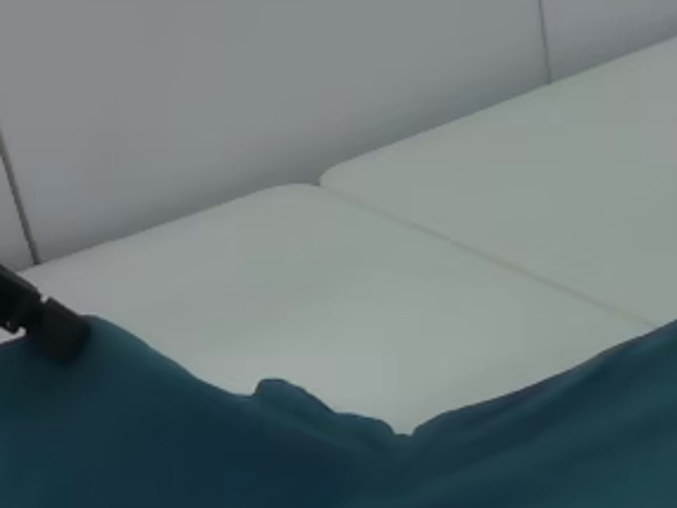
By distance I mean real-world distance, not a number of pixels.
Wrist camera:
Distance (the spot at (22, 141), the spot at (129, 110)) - 2.7 inches
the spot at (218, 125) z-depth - 37.2 inches
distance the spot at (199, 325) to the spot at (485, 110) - 13.0 inches
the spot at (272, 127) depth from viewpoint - 37.9 inches
